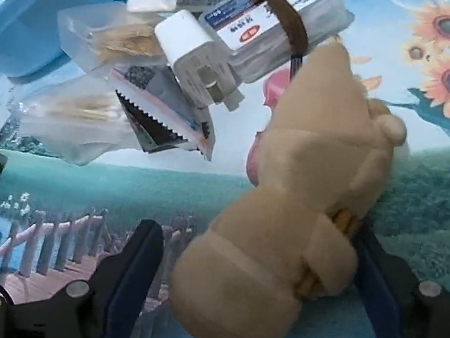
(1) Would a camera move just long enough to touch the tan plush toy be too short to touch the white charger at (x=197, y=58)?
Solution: yes
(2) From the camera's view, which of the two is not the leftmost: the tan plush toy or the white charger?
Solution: the tan plush toy
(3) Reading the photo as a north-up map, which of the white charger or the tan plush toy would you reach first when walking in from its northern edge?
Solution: the white charger
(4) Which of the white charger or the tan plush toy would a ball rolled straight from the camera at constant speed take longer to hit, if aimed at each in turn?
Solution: the white charger
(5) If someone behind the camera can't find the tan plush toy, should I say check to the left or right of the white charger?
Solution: right
